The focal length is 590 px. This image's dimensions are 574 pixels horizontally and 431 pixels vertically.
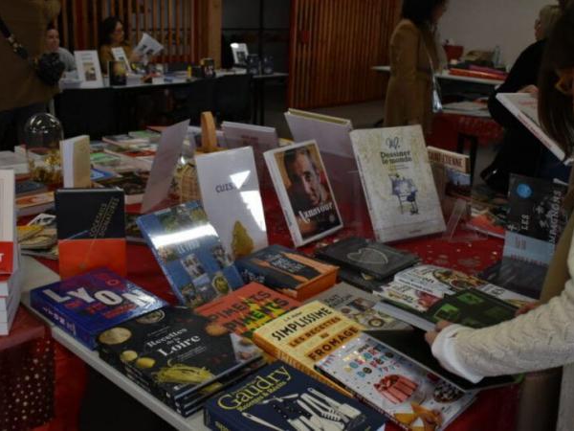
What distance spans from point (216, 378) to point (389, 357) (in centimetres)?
34

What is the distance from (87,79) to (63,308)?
4.28 meters

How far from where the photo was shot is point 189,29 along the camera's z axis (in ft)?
26.6

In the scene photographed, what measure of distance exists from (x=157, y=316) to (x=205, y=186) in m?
0.45

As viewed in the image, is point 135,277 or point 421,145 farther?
point 421,145

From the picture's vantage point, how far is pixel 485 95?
23.4 ft

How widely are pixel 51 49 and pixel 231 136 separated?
3.23m

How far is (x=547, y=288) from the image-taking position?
1.07 meters

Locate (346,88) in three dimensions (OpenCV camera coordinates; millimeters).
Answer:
(1037, -2198, 10305)

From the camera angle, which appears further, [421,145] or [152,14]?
[152,14]

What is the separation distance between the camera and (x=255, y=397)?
0.98 metres

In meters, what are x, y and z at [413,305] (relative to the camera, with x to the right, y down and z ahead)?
(0.27, 0.19, 1.28)

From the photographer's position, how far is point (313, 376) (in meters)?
1.08

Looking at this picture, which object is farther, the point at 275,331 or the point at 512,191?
the point at 512,191

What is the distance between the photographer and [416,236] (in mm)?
1849

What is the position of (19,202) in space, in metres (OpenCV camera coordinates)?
(-0.86, -0.04, 1.90)

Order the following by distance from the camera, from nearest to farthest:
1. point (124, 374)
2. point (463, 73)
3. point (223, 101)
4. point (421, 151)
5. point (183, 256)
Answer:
point (124, 374) → point (183, 256) → point (421, 151) → point (223, 101) → point (463, 73)

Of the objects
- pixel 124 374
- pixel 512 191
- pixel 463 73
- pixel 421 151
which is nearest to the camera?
pixel 124 374

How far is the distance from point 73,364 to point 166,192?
758 mm

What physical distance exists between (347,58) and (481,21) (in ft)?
7.38

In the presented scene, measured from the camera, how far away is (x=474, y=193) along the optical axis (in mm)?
2328

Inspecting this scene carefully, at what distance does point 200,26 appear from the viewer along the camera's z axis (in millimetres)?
8070

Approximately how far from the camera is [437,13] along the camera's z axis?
3613 millimetres
